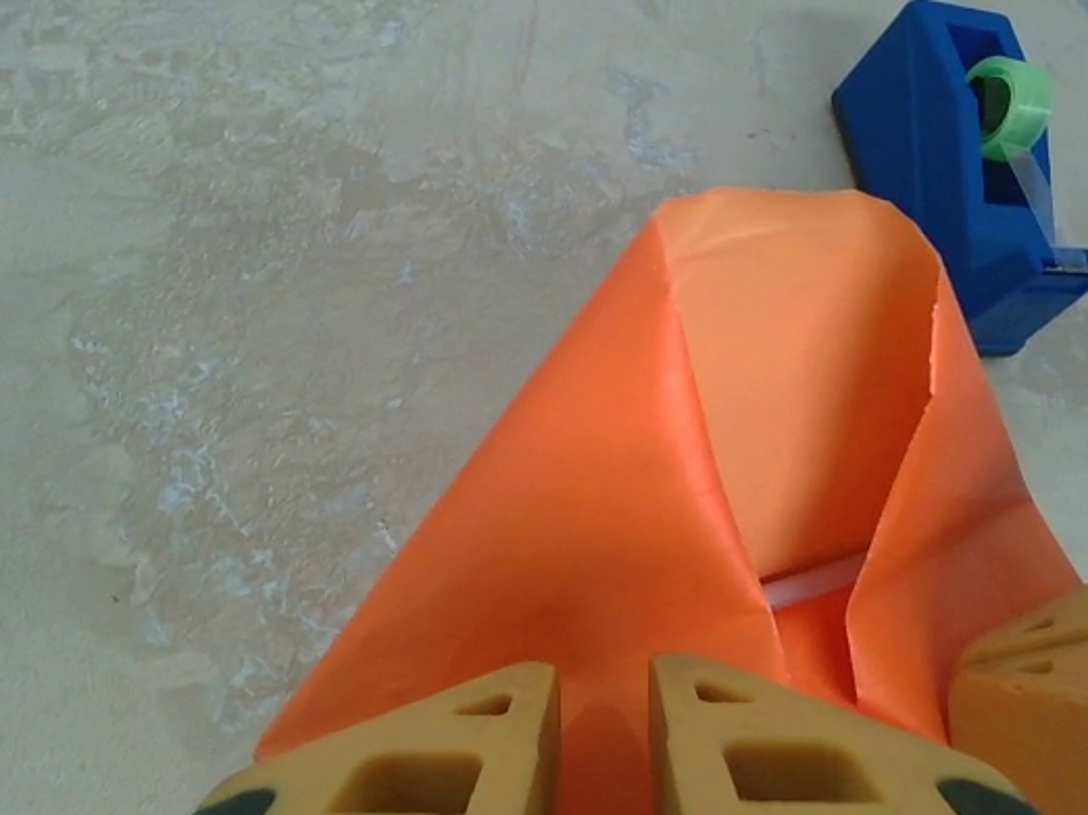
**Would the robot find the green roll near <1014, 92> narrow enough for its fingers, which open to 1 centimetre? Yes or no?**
No

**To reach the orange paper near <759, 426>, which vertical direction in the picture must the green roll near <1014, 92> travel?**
Down

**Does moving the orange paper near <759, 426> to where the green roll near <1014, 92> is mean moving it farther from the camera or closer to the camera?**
Farther

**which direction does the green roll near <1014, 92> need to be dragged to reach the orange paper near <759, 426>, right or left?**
Left

